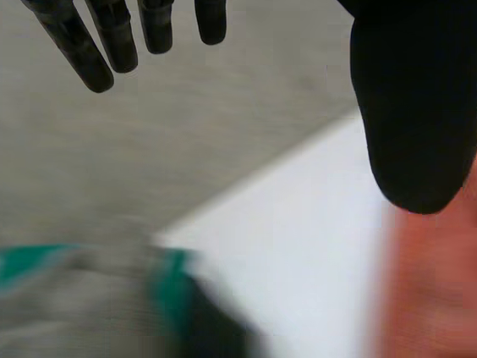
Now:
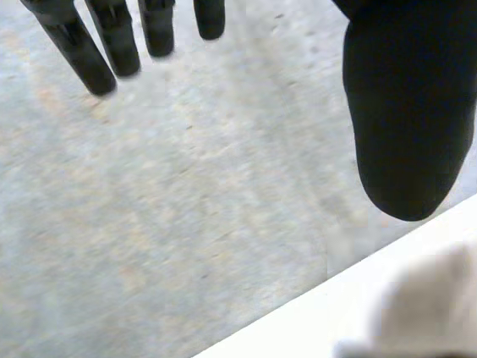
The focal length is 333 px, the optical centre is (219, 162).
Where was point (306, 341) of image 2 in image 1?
[290, 190]
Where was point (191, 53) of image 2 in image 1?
out of view
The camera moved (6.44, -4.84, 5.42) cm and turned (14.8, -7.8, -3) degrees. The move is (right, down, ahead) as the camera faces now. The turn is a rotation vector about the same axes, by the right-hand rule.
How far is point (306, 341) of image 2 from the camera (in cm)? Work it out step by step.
Same point in image 1: (290, 190)
Lens distortion: small
With the camera's turn undone = (290, 190) rotated by (-14.8, 7.8, 3) degrees = (341, 289)
Disparity in y = 289 - 341 = -52 px
Pixels from centre = 289 - 162 = 127 px
Depth = (focal length · move down - pixels from centre · move ahead) / disparity = (333 · (-4.84) - 127 · 5.42) / (-52) = (-1611.72 - 688.34) / (-52) = -2300.06 / (-52) = 44.2 cm
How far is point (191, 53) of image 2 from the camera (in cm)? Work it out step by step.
Same point in image 1: out of view, so can't triangulate
Depth by eye ≈ 51.3 cm
